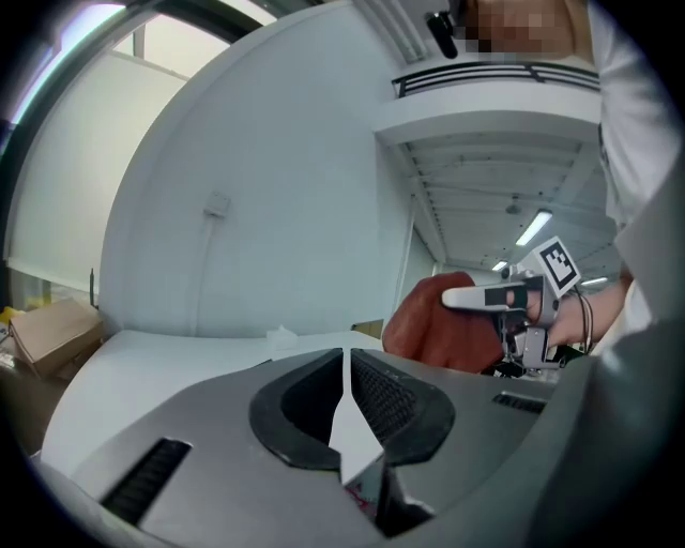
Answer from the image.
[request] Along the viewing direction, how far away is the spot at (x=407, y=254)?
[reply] roughly 77.6 in
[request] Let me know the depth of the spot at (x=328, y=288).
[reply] roughly 39.8 in
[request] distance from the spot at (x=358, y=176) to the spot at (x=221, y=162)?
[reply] roughly 35.2 in
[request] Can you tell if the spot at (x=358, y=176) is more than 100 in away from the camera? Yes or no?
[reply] no
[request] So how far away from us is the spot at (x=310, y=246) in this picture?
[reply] roughly 34.1 in
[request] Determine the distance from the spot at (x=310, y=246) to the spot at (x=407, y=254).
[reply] roughly 58.1 in
